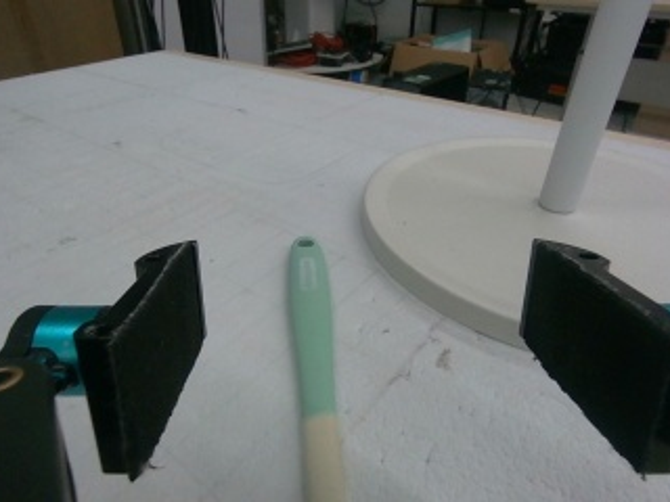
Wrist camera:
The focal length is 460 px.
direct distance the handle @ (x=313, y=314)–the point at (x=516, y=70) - 273.0 cm
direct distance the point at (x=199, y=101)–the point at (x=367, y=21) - 307.7 cm
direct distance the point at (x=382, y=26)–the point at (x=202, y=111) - 309.3 cm
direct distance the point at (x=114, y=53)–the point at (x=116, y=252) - 196.7 cm
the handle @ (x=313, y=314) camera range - 18.6 cm
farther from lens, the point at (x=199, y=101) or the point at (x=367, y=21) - The point at (x=367, y=21)
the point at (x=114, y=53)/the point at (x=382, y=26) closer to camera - The point at (x=114, y=53)
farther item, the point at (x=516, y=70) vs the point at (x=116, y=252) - The point at (x=516, y=70)
